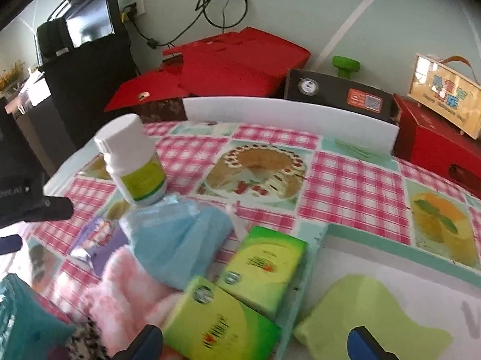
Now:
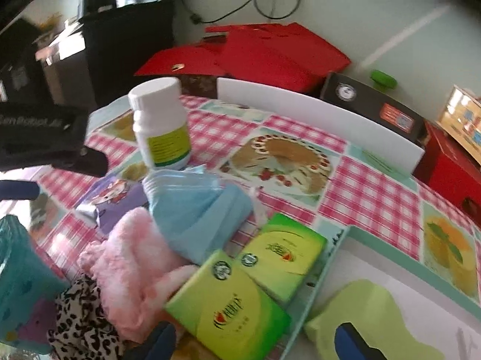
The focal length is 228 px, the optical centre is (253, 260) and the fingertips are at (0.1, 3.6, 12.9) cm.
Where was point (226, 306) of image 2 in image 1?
[213, 328]
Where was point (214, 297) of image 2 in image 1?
[200, 321]
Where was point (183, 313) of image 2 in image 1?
[175, 341]
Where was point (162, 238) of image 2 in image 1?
[147, 273]
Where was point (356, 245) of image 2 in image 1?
[340, 241]
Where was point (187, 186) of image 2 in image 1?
[165, 218]
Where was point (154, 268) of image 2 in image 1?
[144, 302]
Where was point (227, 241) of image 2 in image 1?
[210, 262]
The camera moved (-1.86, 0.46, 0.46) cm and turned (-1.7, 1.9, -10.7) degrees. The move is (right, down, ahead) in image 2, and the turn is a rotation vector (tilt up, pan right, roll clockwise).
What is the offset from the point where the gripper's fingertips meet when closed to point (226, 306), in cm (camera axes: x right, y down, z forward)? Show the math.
In image 1: (213, 328)
Lens distortion: small
Corrected for the turn = (213, 328) rotated by (1.7, -1.9, 10.7) degrees = (194, 312)
Shift in x = 194 − 226 = -32 px
Pixels from centre = 194 − 253 = -59 px
Depth = (focal length × move right − pixels from centre × move ahead) / shift = (228 × (-1.86) − (-59) × 0.46) / (-32) = (-424.08 − (-27.14)) / (-32) = -396.94 / (-32) = 12.4 cm
Right of the camera = (x − centre x) × depth / focal length = (226 − 253) × 12.4 / 228 = -1.5 cm
Down from the camera = (y − centre y) × depth / focal length = (306 − 260) × 12.4 / 228 = 2.5 cm
From the fingertips = (right, down, depth) − fingertips = (-1.5, 2.5, 12.4) − (0.1, 3.6, 12.9) = (-1.6, -1.1, -0.5) cm
Between the fingers? maybe
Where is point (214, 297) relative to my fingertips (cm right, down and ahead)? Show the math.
In image 1: (200, 321)
Lens distortion: small
Corrected for the turn = (200, 321) rotated by (1.7, -1.9, 10.7) degrees = (183, 303)
Shift in x = 183 − 214 = -31 px
Pixels from centre = 183 − 253 = -70 px
Depth = (focal length × move right − pixels from centre × move ahead) / shift = (228 × (-1.86) − (-70) × 0.46) / (-31) = (-424.08 − (-32.2)) / (-31) = -391.88 / (-31) = 12.6 cm
Right of the camera = (x − centre x) × depth / focal length = (214 − 253) × 12.6 / 228 = -2.2 cm
Down from the camera = (y − centre y) × depth / focal length = (297 − 260) × 12.6 / 228 = 2.0 cm
From the fingertips = (right, down, depth) − fingertips = (-2.2, 2.0, 12.6) − (0.1, 3.6, 12.9) = (-2.3, -1.6, -0.3) cm
Between the fingers? maybe
